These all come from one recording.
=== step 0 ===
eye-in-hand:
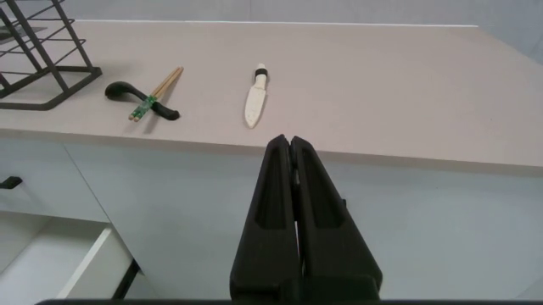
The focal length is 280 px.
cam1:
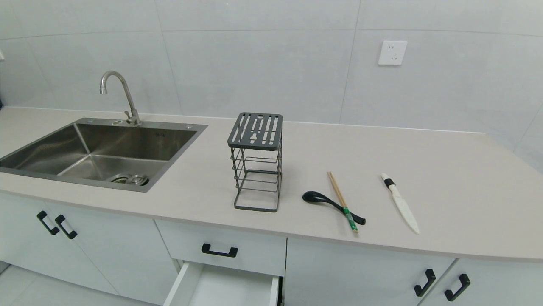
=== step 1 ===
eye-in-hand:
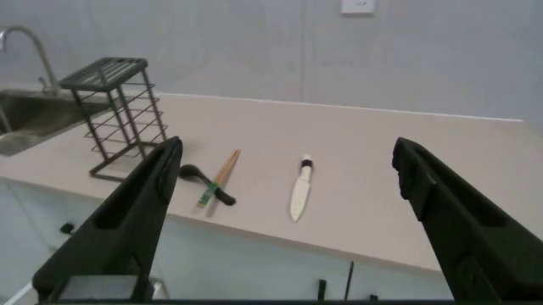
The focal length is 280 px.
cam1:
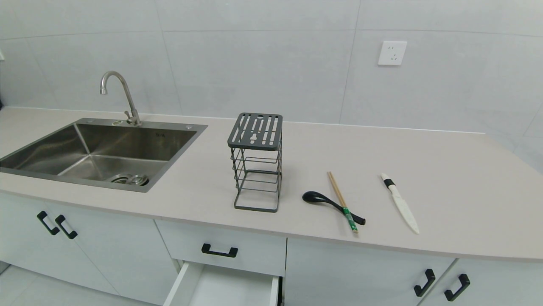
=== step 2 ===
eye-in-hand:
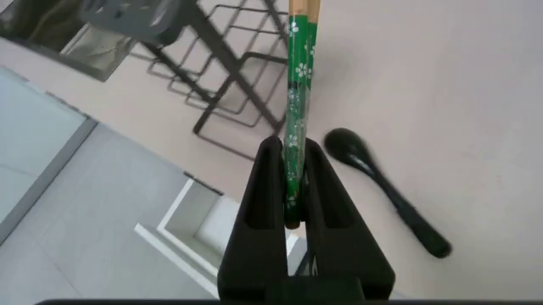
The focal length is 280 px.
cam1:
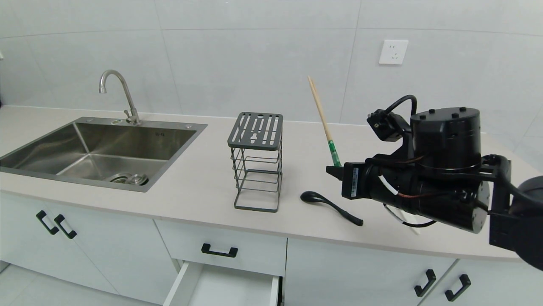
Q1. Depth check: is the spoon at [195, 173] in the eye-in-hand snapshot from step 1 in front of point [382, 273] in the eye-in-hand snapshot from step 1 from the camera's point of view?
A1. no

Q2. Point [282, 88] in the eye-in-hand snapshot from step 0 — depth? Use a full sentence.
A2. The z-distance from the camera to point [282, 88] in the eye-in-hand snapshot from step 0 is 19.2 inches.

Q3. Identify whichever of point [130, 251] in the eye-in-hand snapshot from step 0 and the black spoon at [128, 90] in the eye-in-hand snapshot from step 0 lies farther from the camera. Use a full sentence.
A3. Checking point [130, 251] in the eye-in-hand snapshot from step 0 against the black spoon at [128, 90] in the eye-in-hand snapshot from step 0, the farther from the camera turns out to be point [130, 251] in the eye-in-hand snapshot from step 0.

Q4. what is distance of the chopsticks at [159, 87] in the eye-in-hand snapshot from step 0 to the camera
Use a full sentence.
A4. Judging by eye, the chopsticks at [159, 87] in the eye-in-hand snapshot from step 0 is 18.4 inches from the camera.

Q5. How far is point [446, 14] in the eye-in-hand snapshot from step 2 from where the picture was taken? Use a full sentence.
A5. Point [446, 14] in the eye-in-hand snapshot from step 2 sits 14.0 inches from the camera.

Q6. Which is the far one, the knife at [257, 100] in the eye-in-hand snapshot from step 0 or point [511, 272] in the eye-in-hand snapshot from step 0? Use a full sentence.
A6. Of the knife at [257, 100] in the eye-in-hand snapshot from step 0 and point [511, 272] in the eye-in-hand snapshot from step 0, the more remote from the camera is point [511, 272] in the eye-in-hand snapshot from step 0.

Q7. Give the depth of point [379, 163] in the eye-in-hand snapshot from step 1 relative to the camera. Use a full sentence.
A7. From the lens, point [379, 163] in the eye-in-hand snapshot from step 1 is about 23.9 inches away.

